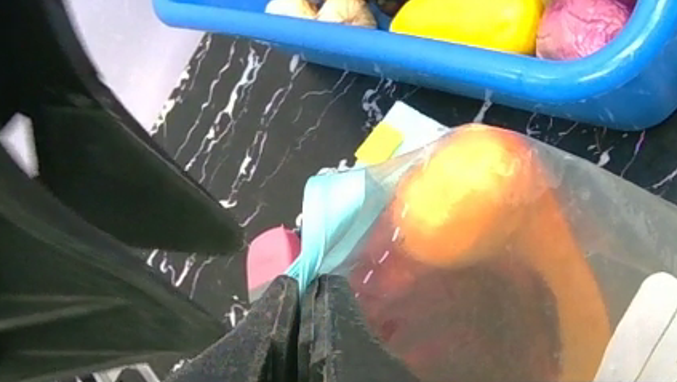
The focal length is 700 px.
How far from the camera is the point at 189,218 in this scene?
0.265 m

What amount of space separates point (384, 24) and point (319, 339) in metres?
0.443

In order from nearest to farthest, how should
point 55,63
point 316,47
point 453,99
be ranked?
point 55,63
point 316,47
point 453,99

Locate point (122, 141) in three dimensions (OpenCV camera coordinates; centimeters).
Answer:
(-7.7, -1.8, 24.9)

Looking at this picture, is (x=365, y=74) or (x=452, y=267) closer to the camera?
(x=452, y=267)

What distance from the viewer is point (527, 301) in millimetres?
181

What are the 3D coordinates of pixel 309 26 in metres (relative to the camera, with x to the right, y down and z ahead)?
(-0.016, -0.093, 0.394)

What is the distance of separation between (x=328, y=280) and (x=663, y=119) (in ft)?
0.966

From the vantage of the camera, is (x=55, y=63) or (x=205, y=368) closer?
(x=205, y=368)

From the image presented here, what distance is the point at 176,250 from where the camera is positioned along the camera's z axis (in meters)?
0.270

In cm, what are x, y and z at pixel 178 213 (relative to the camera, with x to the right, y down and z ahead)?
(-6.1, 0.9, 26.3)

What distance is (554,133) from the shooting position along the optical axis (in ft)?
1.381

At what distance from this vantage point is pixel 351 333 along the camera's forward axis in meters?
0.109

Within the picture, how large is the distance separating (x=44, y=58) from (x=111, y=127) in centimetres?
3.1

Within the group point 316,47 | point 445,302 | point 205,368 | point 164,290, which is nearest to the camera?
point 205,368

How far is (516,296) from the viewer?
179 mm

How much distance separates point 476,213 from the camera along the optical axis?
17.3cm

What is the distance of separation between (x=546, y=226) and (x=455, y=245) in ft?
0.105

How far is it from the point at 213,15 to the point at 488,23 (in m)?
0.180

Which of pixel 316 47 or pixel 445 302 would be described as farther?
pixel 316 47

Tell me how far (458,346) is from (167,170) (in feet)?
0.442

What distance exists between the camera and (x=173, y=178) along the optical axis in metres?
0.258

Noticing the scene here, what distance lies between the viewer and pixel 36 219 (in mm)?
181
